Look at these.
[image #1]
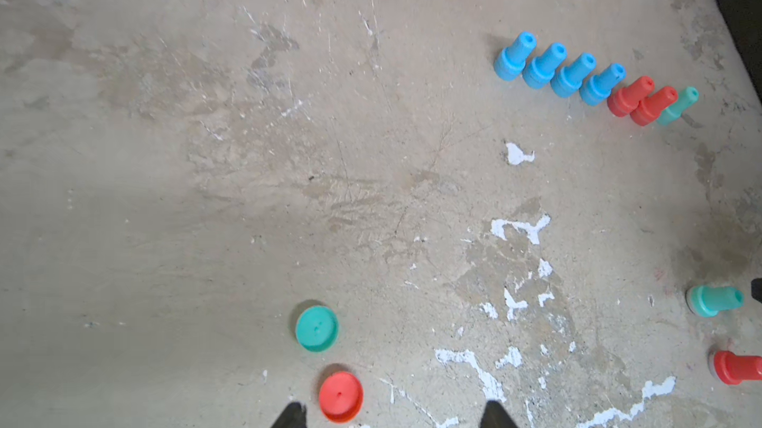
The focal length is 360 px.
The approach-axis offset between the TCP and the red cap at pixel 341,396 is 8.5 centimeters.
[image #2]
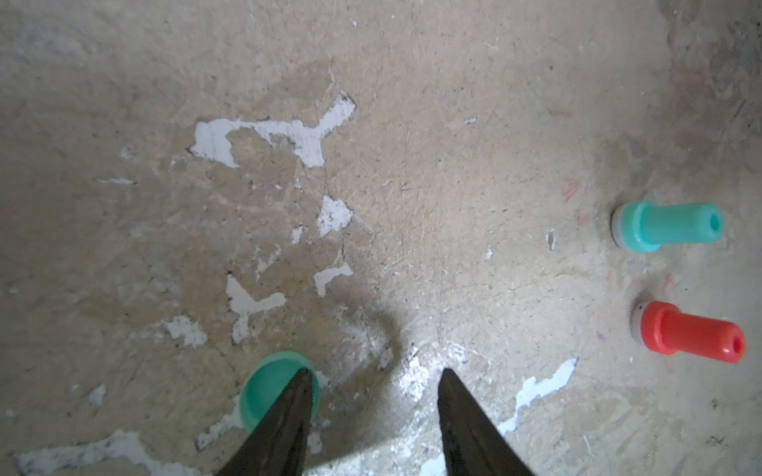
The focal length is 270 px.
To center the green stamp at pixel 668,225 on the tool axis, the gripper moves 14.1 centimeters to the right and 3.3 centimeters up.
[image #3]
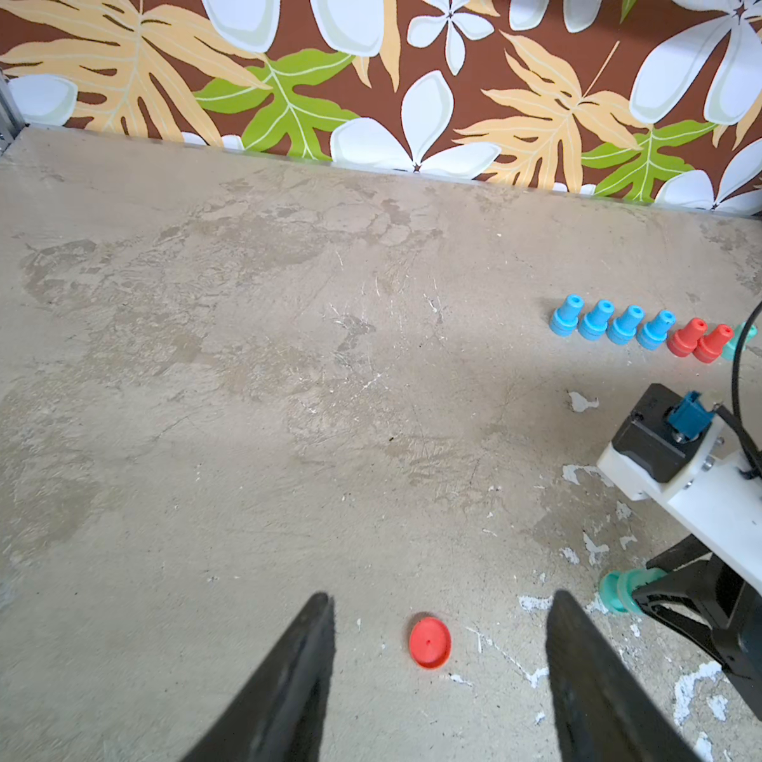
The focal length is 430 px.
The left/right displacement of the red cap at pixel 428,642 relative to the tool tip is 1.0 centimeters to the left.
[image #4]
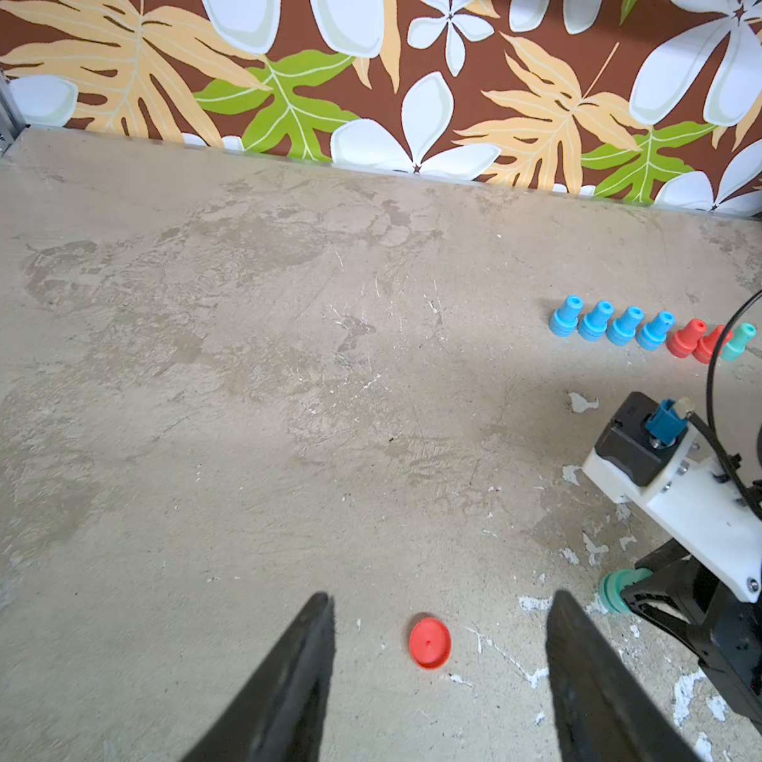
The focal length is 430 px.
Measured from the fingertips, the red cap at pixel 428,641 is 20.6 centimeters away.
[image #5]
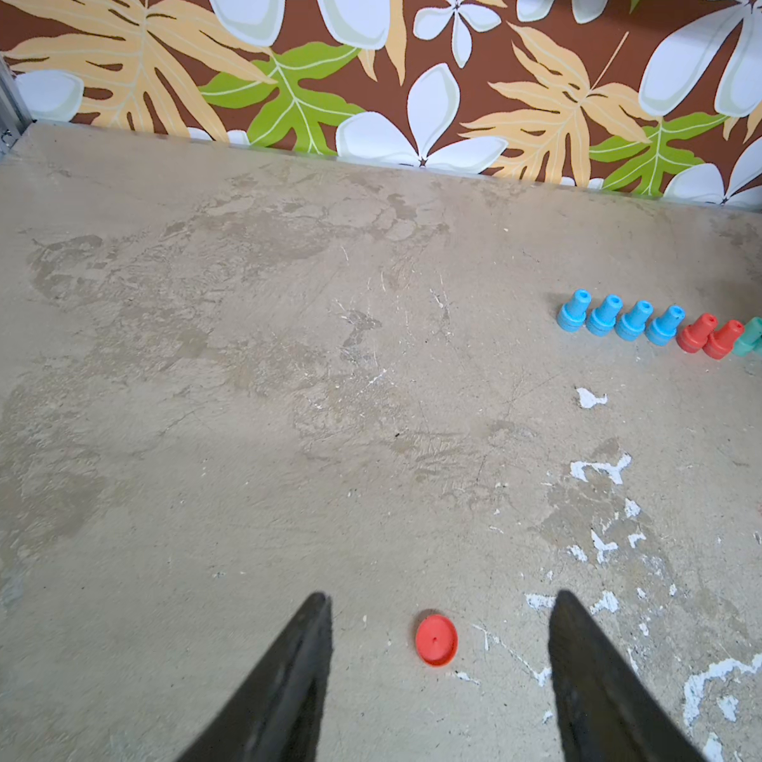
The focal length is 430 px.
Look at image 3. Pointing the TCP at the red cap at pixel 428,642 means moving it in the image down.
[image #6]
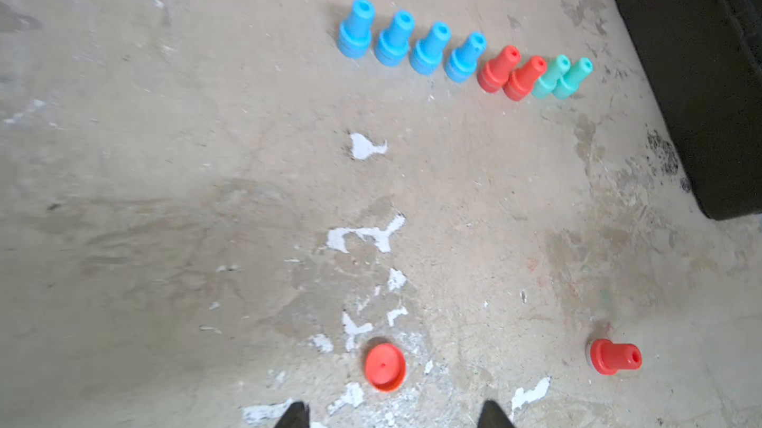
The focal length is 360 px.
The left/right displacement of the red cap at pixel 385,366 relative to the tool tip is 0.8 centimeters to the left.
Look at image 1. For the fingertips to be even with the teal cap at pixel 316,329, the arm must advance 10.8 centimeters.
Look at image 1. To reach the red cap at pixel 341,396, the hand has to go left.
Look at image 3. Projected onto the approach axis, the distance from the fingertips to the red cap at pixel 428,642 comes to 10.7 centimeters.
